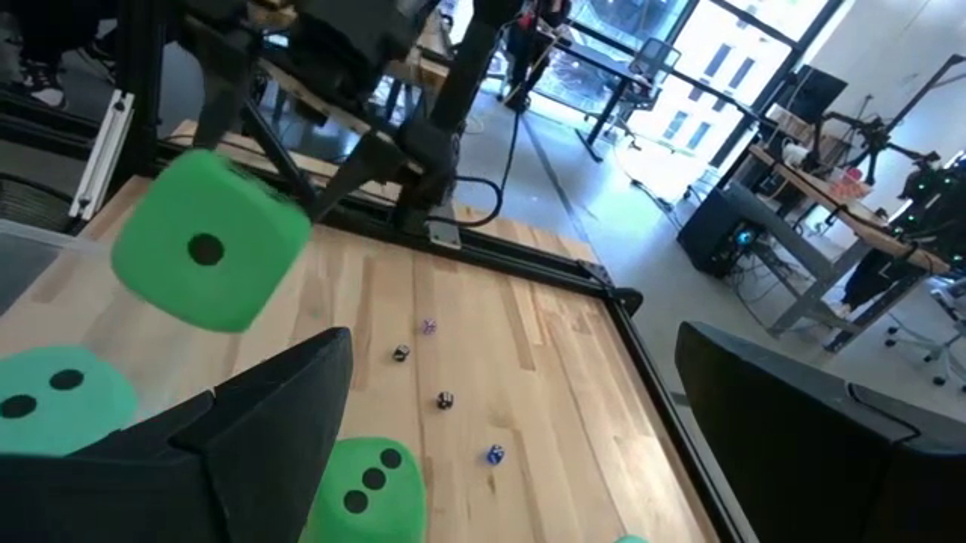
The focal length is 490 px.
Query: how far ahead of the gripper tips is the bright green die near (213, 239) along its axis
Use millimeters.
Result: about 145 millimeters
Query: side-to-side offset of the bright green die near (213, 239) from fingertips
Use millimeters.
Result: left: 148 millimeters
